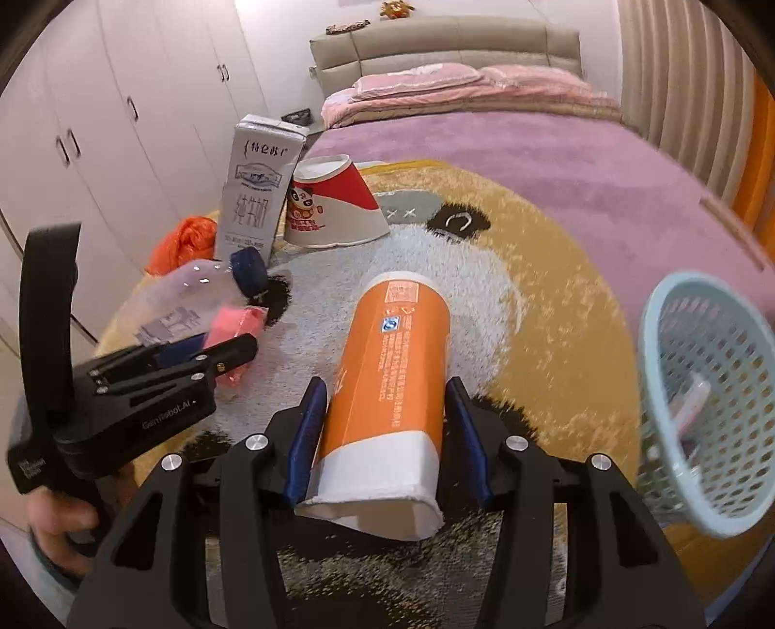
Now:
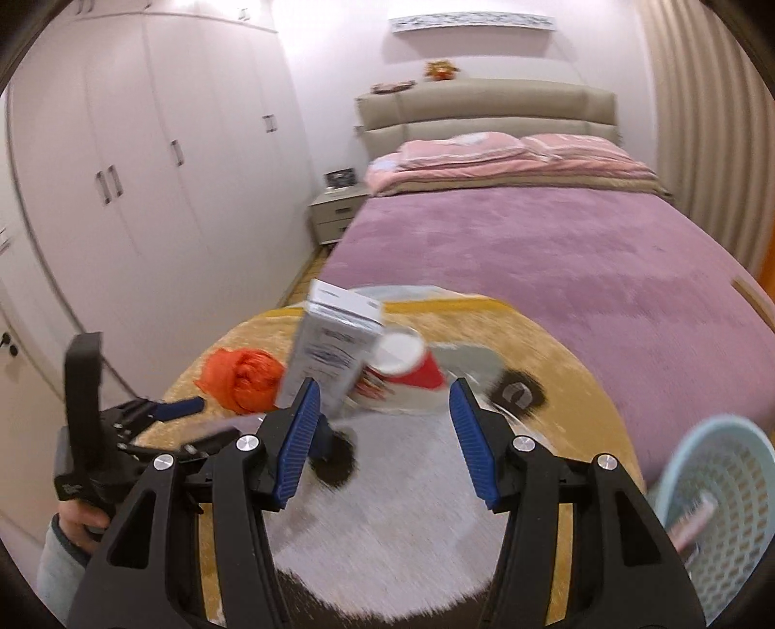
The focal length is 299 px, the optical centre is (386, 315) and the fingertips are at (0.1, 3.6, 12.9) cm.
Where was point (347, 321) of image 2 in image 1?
[272, 131]
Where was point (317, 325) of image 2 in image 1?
[244, 139]
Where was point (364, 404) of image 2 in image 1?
[299, 244]
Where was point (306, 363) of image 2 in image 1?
[237, 191]
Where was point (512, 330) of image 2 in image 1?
[451, 177]
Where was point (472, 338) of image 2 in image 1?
[410, 186]
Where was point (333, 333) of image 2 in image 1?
[260, 147]
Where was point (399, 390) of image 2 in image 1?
[329, 206]
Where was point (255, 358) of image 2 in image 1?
[198, 222]
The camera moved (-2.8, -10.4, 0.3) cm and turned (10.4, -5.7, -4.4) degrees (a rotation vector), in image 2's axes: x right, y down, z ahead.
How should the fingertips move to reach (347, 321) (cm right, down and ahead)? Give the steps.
Same point in image 1: (272, 131)
Lens distortion: too large to triangulate
Depth: about 19.3 cm
Right of the camera = (x - centre x) * depth / focal length = (347 - 386) * 19.3 / 299 = -2.5 cm
Down from the camera = (y - centre y) * depth / focal length = (321 - 315) * 19.3 / 299 = 0.4 cm
From the fingertips = (right, down, depth) - fingertips = (-2.5, 0.4, 19.3) - (0.1, 3.6, 12.9) = (-2.6, -3.2, 6.4) cm
Would closing now pinch that exact spot? no
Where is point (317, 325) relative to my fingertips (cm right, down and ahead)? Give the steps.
Same point in image 1: (244, 139)
Lens distortion: too large to triangulate
Depth: about 19.3 cm
Right of the camera = (x - centre x) * depth / focal length = (317 - 386) * 19.3 / 299 = -4.5 cm
Down from the camera = (y - centre y) * depth / focal length = (325 - 315) * 19.3 / 299 = 0.6 cm
From the fingertips = (right, down, depth) - fingertips = (-4.5, 0.6, 19.3) - (0.1, 3.6, 12.9) = (-4.6, -3.0, 6.4) cm
Would closing now pinch that exact spot? no
